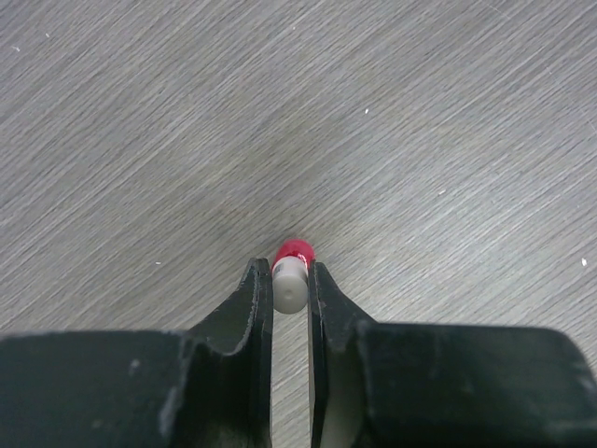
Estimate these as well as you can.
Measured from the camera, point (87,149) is 0.22 metres away.
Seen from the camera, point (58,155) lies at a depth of 0.22 metres.
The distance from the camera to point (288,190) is 0.22 metres.
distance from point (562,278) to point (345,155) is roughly 0.14 metres
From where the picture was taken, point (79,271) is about 0.23 metres away.
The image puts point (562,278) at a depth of 0.21 metres.
